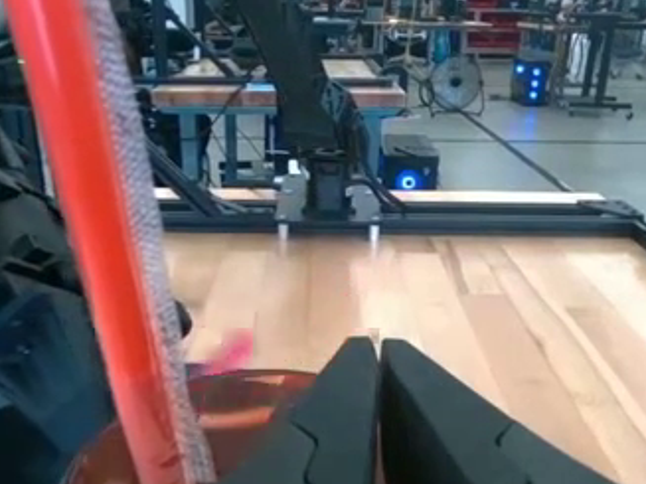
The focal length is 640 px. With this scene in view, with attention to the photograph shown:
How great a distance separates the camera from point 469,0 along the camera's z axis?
14.786 feet

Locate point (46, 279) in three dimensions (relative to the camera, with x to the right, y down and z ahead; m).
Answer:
(-0.115, 0.016, 0.263)

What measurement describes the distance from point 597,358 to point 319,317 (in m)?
0.232

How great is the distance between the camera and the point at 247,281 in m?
0.642

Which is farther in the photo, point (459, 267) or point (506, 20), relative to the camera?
point (506, 20)

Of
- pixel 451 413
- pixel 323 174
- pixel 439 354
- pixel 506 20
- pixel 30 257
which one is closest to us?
pixel 451 413

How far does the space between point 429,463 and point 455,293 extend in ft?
1.844

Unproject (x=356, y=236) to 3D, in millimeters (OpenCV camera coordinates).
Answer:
(41, -7, 777)

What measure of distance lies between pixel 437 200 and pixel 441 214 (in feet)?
0.169

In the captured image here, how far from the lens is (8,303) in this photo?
0.823ft

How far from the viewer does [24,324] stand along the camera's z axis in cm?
25.6

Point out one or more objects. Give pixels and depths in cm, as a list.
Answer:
- red utensil (89, 194): 7.0 cm

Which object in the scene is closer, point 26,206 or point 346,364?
point 346,364

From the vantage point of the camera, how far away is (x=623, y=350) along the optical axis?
1.702ft

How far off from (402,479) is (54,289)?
214 millimetres

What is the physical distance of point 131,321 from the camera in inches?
2.93

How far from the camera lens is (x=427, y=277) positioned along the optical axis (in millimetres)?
657

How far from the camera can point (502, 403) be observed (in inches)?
17.45
